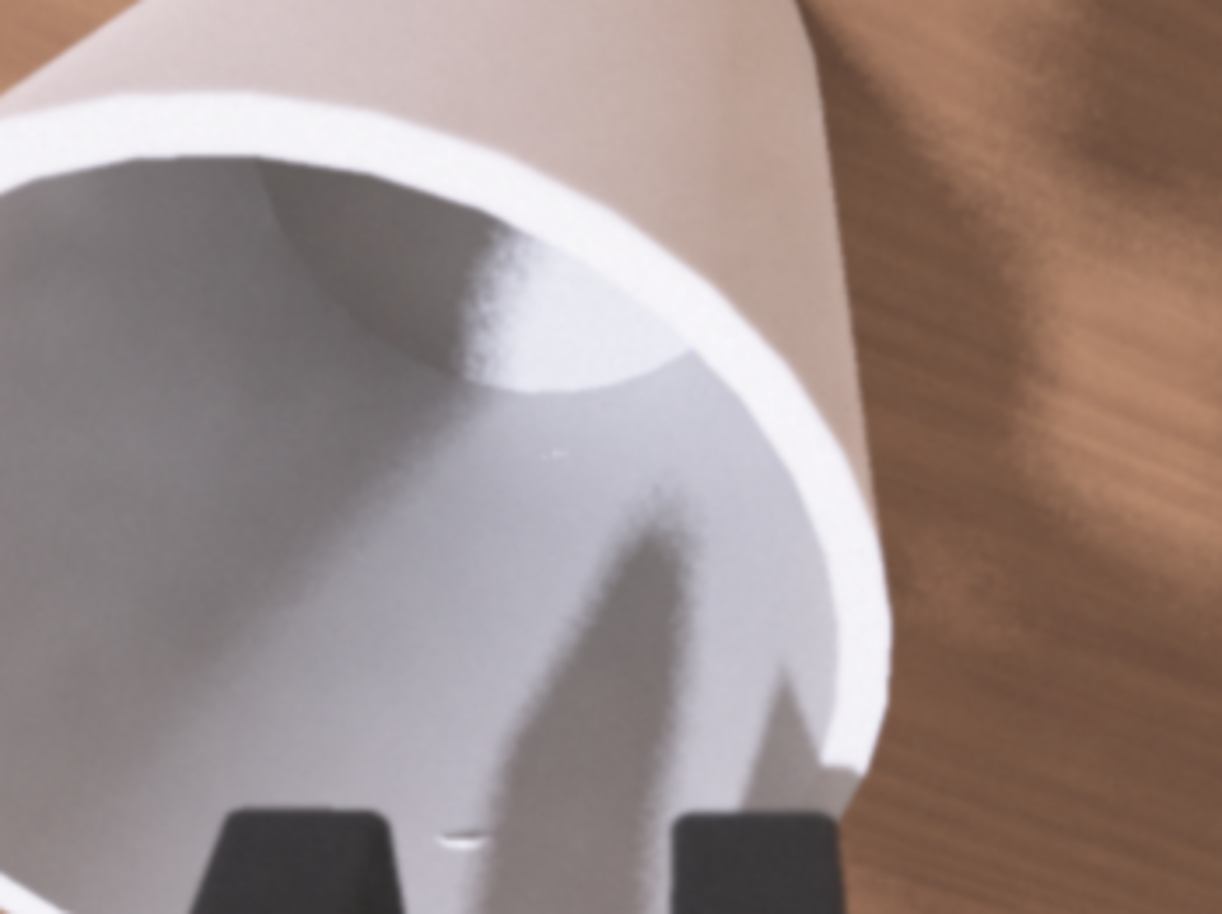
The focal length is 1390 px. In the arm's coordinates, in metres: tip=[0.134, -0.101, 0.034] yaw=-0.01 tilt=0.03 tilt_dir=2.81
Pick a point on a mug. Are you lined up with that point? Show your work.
Mug: at (344, 428)
Spot straight below the gripper: (642, 255)
Gap right in the image ≈ -0.034 m
Gap up in the image ≈ -0.013 m
Image right, in the arm's axes = (cos(yaw), sin(yaw)) = (cos(-0.01), sin(-0.01)) = (1.000, -0.010)
Image up, in the arm's axes = (-sin(yaw), cos(yaw)) = (0.010, 1.000)
Move = gap right × image right + gap up × image up = -0.034 × (1.000, -0.010) + (-0.013) × (0.010, 1.000) = (-0.034, -0.013) m
Goal = tip + move = (0.134, -0.101) + (-0.034, -0.013) = (0.100, -0.114) m
Distance to move = √((-0.034)² + (-0.013)²) = 0.036 m
Lined up (within 0.02 m)? 0.036 ≥ 0.02, so no
